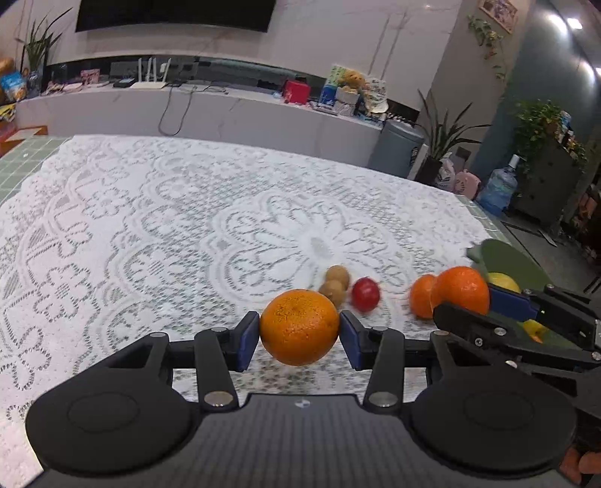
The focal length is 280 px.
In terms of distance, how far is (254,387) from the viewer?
0.181 m

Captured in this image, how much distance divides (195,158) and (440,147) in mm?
1887

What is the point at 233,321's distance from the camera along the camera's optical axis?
0.720 feet

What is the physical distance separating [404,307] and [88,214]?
1.241 feet

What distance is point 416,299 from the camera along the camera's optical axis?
26.9 centimetres

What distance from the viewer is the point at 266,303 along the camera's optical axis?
0.243 meters

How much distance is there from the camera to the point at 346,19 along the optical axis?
4.135 ft

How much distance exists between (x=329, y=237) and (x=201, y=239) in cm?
15.4

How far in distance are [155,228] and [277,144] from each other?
137.6cm

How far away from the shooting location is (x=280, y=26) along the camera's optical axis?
4.083 feet

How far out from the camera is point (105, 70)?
1174mm

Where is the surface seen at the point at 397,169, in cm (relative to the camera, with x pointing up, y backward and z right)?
(46.7, -150.3, 55.4)

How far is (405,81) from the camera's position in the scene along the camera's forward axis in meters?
1.591

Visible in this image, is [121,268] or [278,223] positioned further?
[278,223]

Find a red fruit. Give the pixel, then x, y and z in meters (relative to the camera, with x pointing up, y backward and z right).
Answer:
[365,294], at (-0.041, -0.255, 0.060)

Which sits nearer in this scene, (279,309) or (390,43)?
(279,309)

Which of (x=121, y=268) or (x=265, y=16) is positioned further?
(x=265, y=16)

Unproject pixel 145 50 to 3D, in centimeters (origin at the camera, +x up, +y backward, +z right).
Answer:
(119.1, -115.4, -93.0)
